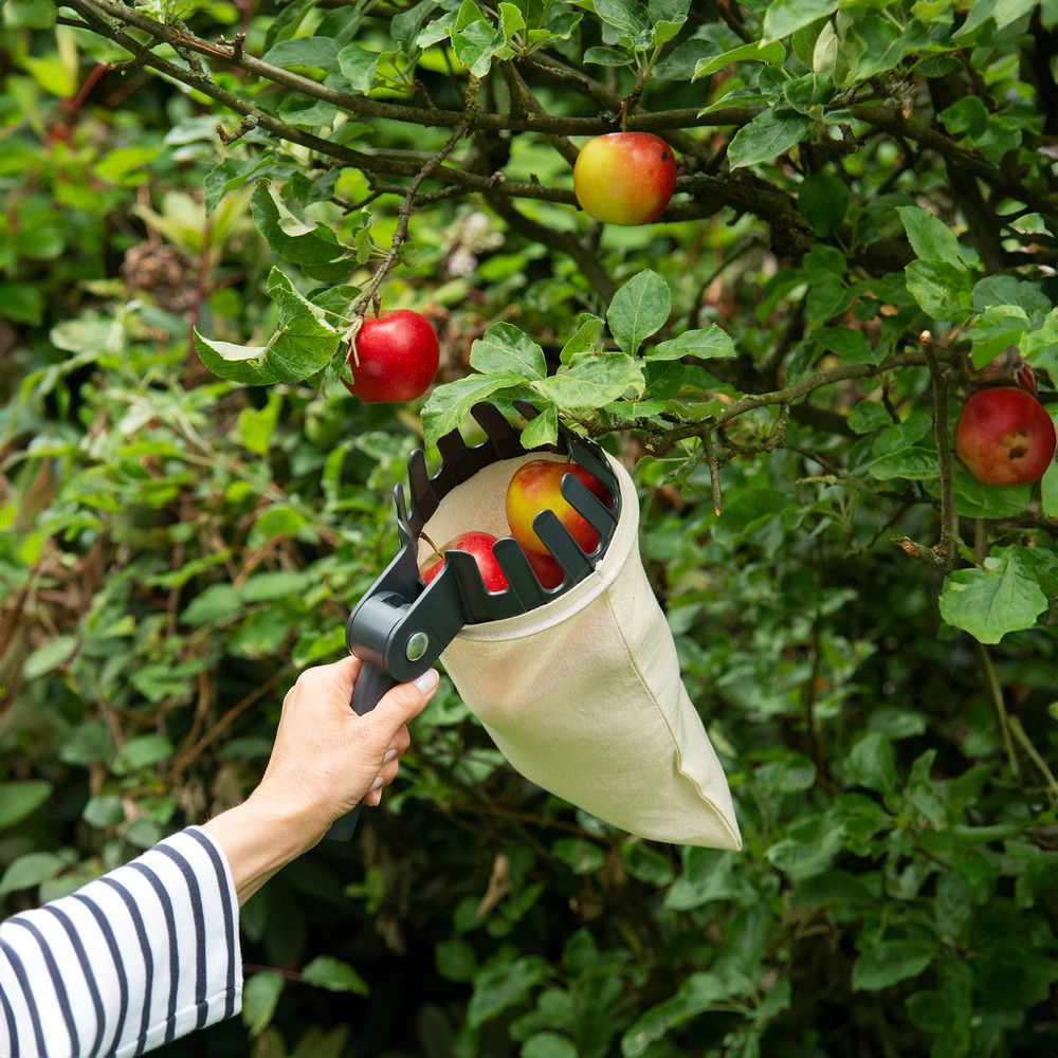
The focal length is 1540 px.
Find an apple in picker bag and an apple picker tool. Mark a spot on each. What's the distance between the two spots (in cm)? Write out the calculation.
Apple in picker bag: pixel (492, 565), depth ≈ 100.8 cm
Apple picker tool: pixel (545, 642), depth ≈ 96.6 cm
Difference across the image ≈ 5.8 cm
Depth difference = 100.8 − 96.6 = 4.2 cm
Total distance = √(difference across the image² + depth difference²) = √(5.8² + 4.2²) = 7.2 cm
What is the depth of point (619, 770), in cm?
102.5
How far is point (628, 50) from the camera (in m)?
1.064
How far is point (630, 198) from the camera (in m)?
1.081
